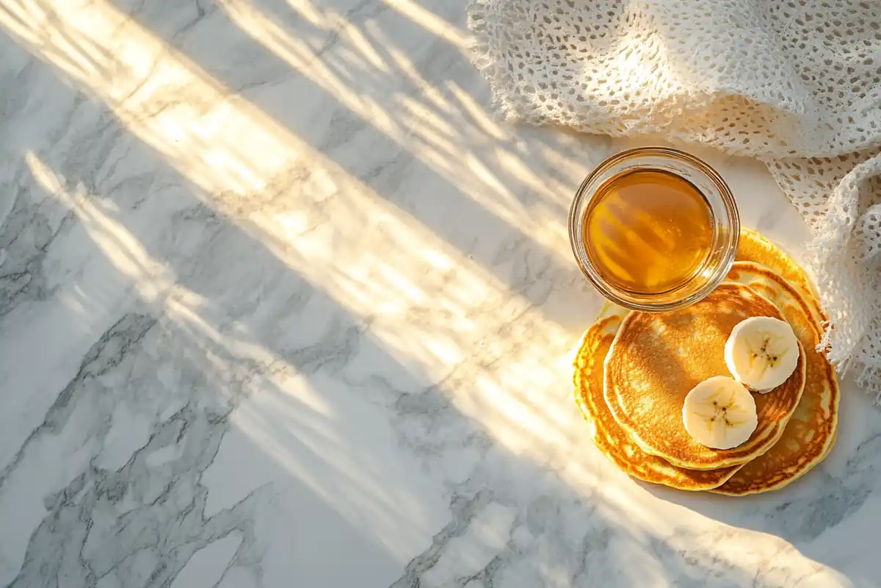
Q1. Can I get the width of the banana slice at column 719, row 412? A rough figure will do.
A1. 34 mm

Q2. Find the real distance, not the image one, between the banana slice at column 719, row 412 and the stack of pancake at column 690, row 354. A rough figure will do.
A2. 32 mm

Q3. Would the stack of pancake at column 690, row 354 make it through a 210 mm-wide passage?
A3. yes

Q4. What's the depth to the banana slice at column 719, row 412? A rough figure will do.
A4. 545 mm

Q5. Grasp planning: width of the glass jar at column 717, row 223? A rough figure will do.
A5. 75 mm

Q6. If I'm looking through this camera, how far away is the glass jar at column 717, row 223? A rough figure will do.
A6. 556 mm

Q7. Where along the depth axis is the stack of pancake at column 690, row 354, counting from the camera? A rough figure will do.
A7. 563 mm

